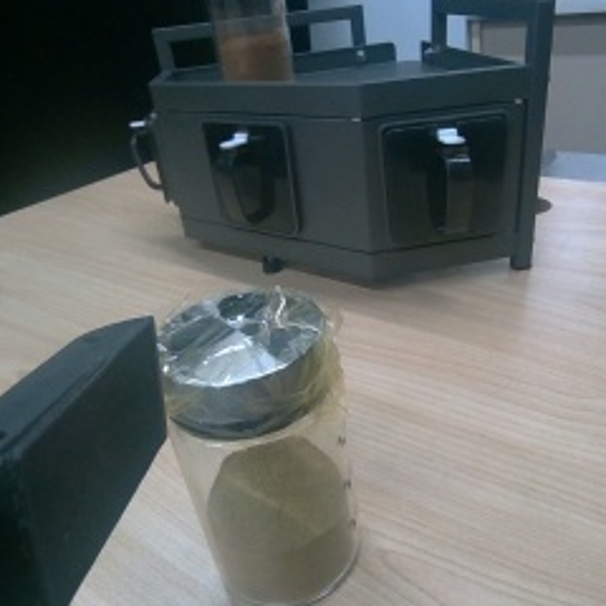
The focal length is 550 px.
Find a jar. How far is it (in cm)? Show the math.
Pixel: (263, 458)
Endpoints: (178, 458), (343, 439)
Size in the image = √((343 - 178)² + (458 - 439)²) = 166 px
True size ≈ 5.0 cm
Depth = focal length × true size / size in the image = 550 × 5.0 / 166 = 16.6 cm
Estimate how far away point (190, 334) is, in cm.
16.3
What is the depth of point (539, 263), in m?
0.410
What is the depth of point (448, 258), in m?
0.386
